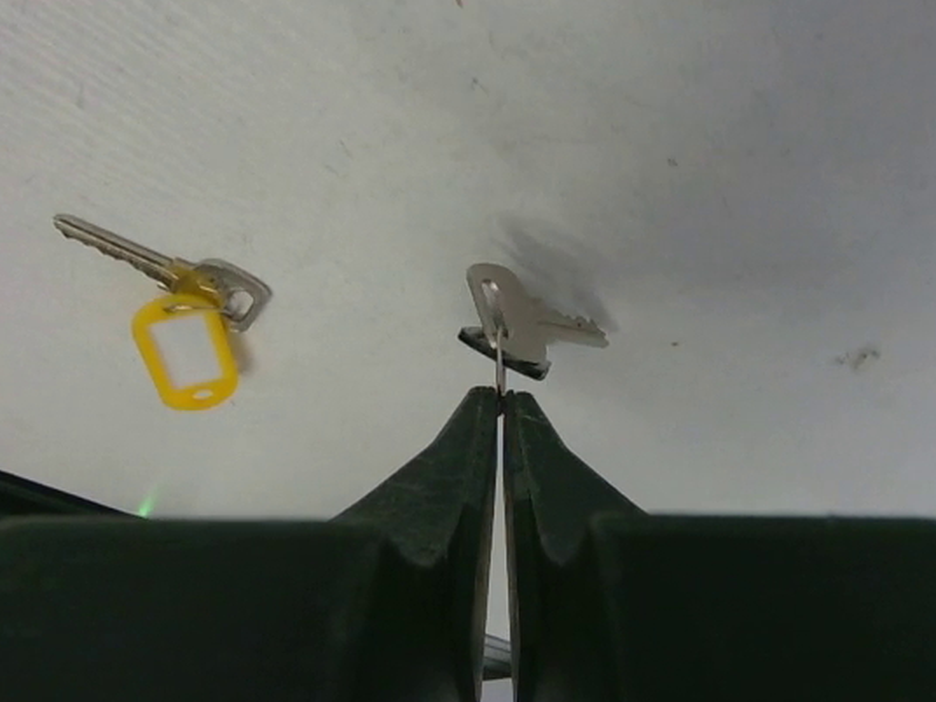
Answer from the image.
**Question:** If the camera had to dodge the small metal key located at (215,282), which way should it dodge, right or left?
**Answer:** right

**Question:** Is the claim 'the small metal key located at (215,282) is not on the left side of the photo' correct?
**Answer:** no

